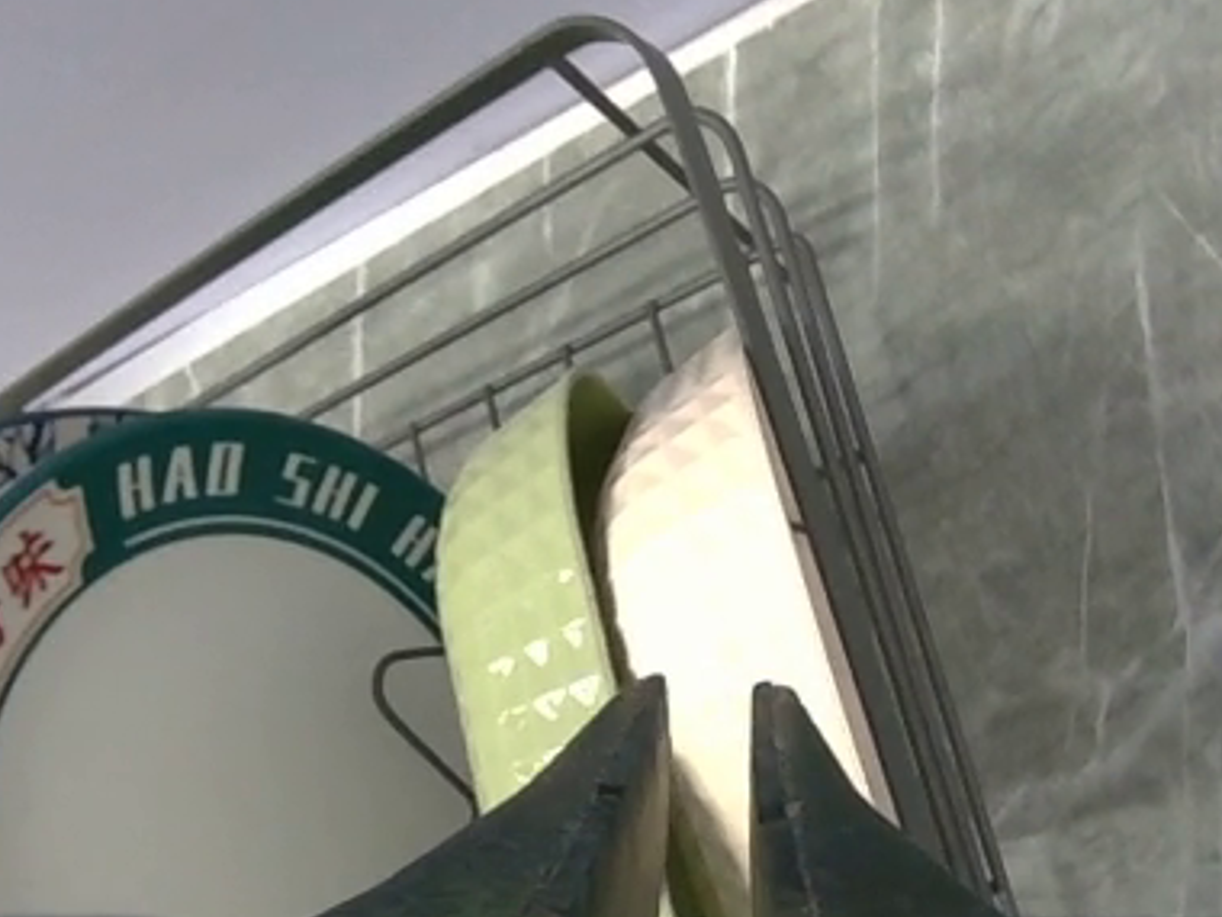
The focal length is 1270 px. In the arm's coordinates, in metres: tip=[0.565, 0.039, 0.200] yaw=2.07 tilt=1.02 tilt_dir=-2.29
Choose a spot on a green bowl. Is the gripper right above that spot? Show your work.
Green bowl: pixel (519, 616)
Spot straight below the gripper: (887, 696)
Gap right in the picture: about -0.058 m
Gap up in the picture: about 0.012 m
Picture right, in the arm's axes = (cos(yaw), sin(yaw)) = (cos(2.07), sin(2.07)) = (-0.479, 0.878)
Picture up, in the arm's axes = (-sin(yaw), cos(yaw)) = (-0.878, -0.479)
Move = gap right * picture right + gap up * picture up = -0.058 * (-0.479, 0.878) + 0.012 * (-0.878, -0.479) = (0.017, -0.057) m
Target = tip + move = (0.565, 0.039) + (0.017, -0.057) = (0.582, -0.018) m
Distance to move = sqrt(0.017^2 + (-0.057)^2) = 0.059 m
Lined up (within 0.02 m)? 0.059 >= 0.02, so no
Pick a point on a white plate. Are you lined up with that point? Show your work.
White plate: pixel (162, 696)
Spot straight below the gripper: (887, 696)
Gap right in the picture: about -0.160 m
Gap up in the picture: about -0.005 m
Picture right, in the arm's axes = (cos(yaw), sin(yaw)) = (cos(2.07), sin(2.07)) = (-0.479, 0.878)
Picture up, in the arm's axes = (-sin(yaw), cos(yaw)) = (-0.878, -0.479)
Move = gap right * picture right + gap up * picture up = -0.160 * (-0.479, 0.878) + (-0.005) * (-0.878, -0.479) = (0.081, -0.138) m
Target = tip + move = (0.565, 0.039) + (0.081, -0.138) = (0.646, -0.099) m
Distance to move = sqrt(0.081^2 + (-0.138)^2) = 0.160 m
Lined up (within 0.02 m)? 0.160 >= 0.02, so no
